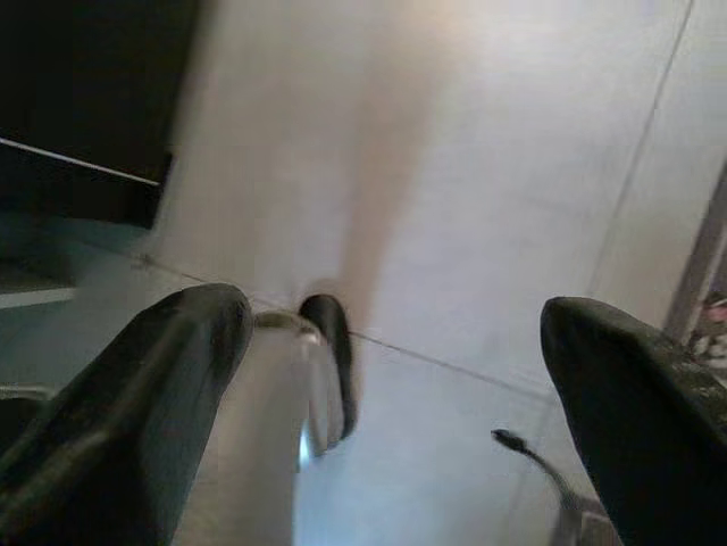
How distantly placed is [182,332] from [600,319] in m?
0.070

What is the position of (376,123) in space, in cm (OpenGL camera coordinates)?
(1.6, 18.3, -58.5)

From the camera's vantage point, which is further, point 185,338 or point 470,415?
point 470,415

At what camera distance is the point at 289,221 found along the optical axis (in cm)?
61.3

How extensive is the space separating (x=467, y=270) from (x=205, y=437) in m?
0.534

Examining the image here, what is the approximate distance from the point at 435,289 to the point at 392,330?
7.9 centimetres

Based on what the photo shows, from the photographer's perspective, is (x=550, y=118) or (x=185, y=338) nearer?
(x=185, y=338)

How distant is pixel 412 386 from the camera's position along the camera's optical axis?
24.37 inches

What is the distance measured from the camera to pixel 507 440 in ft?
1.976

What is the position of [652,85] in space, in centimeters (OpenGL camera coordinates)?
(34.4, 21.6, -54.6)

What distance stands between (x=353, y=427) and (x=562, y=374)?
57.2cm

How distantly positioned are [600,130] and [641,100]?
5.6 cm

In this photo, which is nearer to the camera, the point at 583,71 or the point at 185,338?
the point at 185,338

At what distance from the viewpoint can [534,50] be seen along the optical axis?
55.6cm

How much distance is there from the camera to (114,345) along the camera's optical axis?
68mm

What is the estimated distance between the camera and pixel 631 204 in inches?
21.95

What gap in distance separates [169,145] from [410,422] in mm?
498

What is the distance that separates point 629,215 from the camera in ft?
1.833

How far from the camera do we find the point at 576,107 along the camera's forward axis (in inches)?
21.95

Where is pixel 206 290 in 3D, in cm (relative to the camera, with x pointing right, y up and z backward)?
(-3.0, -0.4, -8.9)

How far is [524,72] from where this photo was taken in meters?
0.559
